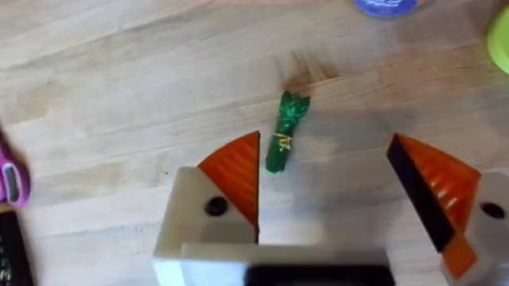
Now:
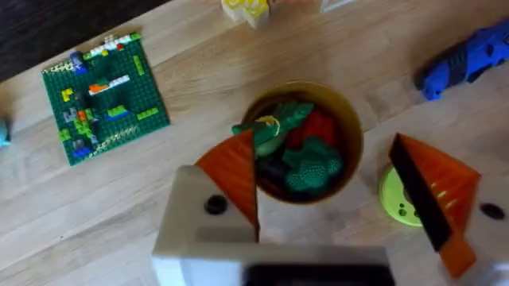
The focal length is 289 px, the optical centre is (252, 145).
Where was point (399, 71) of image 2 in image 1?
out of view
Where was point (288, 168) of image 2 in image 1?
out of view
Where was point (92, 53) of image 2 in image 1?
out of view
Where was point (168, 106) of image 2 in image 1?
out of view
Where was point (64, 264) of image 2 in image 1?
[135, 61]
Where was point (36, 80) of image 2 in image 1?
out of view
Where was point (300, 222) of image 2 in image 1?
[378, 58]
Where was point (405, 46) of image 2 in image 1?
out of view
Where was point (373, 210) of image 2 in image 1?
[473, 58]
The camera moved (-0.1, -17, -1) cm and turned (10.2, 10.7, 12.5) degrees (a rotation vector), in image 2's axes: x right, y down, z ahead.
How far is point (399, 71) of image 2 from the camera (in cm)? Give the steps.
In image 1: out of view, so can't triangulate
Depth ≈ 44.4 cm
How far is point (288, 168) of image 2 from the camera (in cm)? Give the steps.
In image 1: out of view, so can't triangulate
Depth ≈ 34.6 cm
